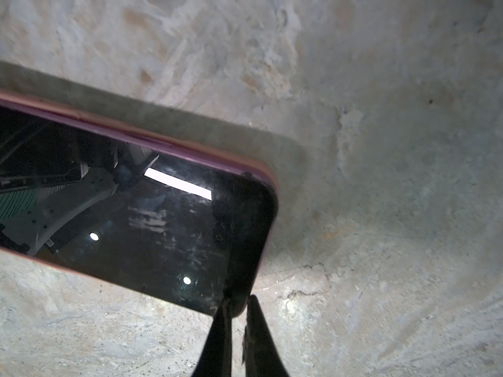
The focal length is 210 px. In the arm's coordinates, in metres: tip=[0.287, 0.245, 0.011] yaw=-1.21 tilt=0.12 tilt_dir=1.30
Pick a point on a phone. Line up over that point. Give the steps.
Phone: at (129, 206)
Going straight down, the gripper lands at: (236, 288)
Error right in the picture ~ -0.046 m
Error up in the picture ~ 0.041 m
Picture right, in the arm's axes = (cos(yaw), sin(yaw)) = (cos(-1.21), sin(-1.21)) = (0.353, -0.936)
Picture up, in the arm's axes = (-sin(yaw), cos(yaw)) = (0.936, 0.353)
Move = error right * picture right + error up * picture up = -0.046 * (0.353, -0.936) + 0.041 * (0.936, 0.353) = (0.022, 0.058) m
New position = tip + move = (0.287, 0.245) + (0.022, 0.058) = (0.309, 0.303) m
Length of the move = sqrt(0.022**2 + 0.058**2) = 0.062 m
Lined up to begin with (within 0.02 m)? 0.062 >= 0.02, so no
